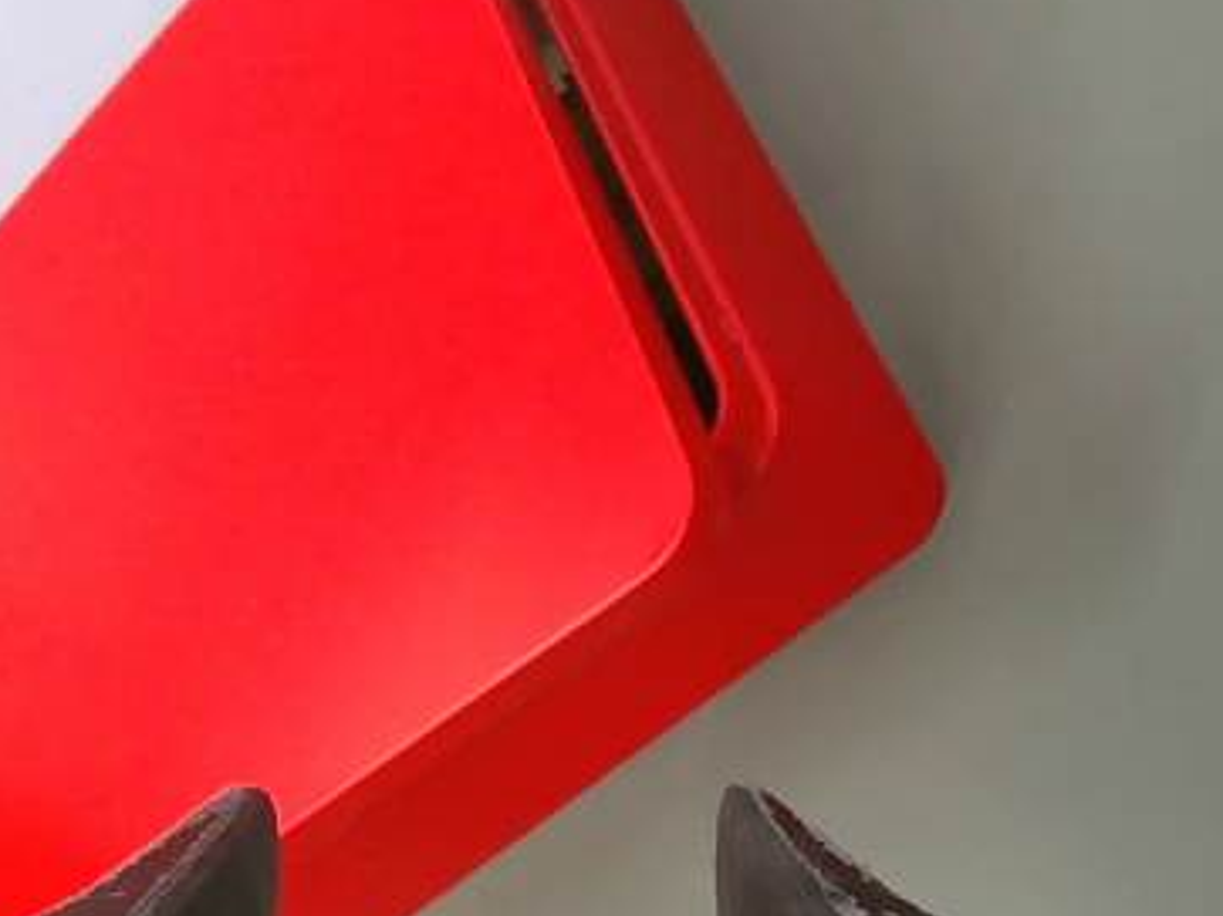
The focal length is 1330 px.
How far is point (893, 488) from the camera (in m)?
0.24
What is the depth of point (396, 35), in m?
0.27
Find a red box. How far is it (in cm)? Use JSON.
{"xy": [403, 407], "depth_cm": 26.0}
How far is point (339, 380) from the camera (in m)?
0.27
